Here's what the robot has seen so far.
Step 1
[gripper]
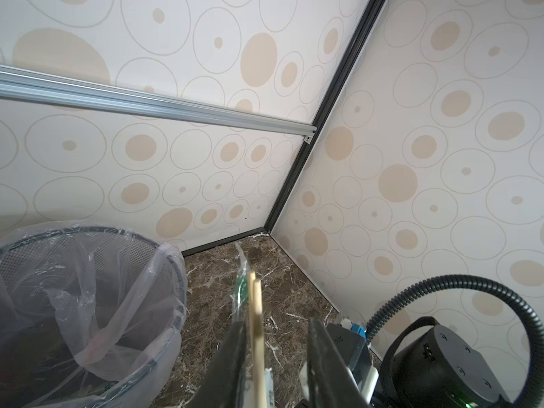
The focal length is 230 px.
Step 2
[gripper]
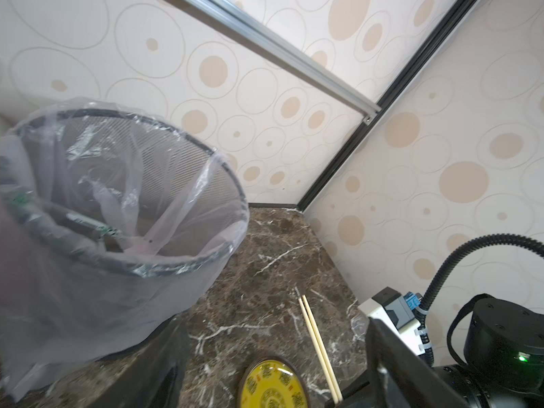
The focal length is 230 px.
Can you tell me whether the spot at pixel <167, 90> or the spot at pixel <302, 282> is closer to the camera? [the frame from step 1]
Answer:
Closer: the spot at pixel <167, 90>
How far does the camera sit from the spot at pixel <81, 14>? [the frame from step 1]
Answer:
Estimated at 31.4 cm.
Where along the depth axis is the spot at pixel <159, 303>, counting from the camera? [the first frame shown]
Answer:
The depth is 35.1 cm.
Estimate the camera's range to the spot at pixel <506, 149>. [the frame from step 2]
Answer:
Around 54.3 cm.
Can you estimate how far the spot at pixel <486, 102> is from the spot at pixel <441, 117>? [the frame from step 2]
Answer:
Estimated: 9.4 cm.
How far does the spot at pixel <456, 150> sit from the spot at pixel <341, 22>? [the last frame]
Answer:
They're about 43.8 cm apart.
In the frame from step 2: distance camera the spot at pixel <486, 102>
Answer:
57.1 cm, roughly.
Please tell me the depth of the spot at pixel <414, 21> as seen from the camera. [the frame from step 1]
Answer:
About 59.5 cm.
